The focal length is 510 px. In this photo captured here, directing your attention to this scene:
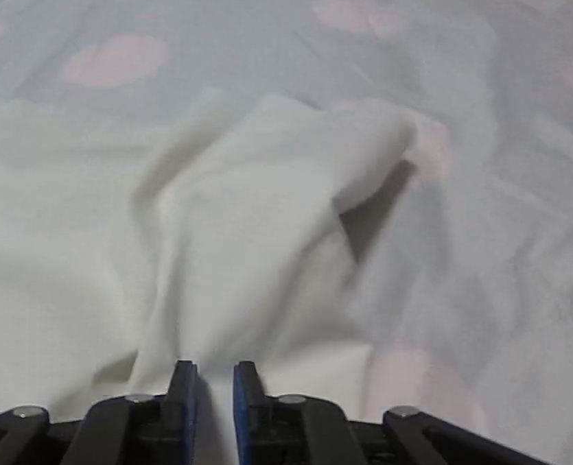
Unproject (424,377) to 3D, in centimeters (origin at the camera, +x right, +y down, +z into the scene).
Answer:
(4.8, 4.9, 16.6)

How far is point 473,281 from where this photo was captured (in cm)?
19.5

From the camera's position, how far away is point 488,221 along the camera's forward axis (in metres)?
0.219

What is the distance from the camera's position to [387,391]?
0.154m

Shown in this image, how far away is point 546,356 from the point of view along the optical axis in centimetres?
17.3

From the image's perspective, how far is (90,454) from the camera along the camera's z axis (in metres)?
0.069

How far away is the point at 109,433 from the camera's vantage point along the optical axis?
0.076m

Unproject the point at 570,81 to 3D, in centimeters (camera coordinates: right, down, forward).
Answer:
(20.0, -10.5, 30.6)

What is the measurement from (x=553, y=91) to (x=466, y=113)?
0.081 metres

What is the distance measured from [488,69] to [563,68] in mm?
66

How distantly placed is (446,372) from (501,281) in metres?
0.050

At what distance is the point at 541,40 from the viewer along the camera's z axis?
344 millimetres

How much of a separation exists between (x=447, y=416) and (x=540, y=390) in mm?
40

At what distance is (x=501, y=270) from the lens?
0.657ft

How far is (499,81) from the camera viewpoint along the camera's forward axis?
301mm

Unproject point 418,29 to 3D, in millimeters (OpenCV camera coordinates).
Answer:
(98, -145, 341)
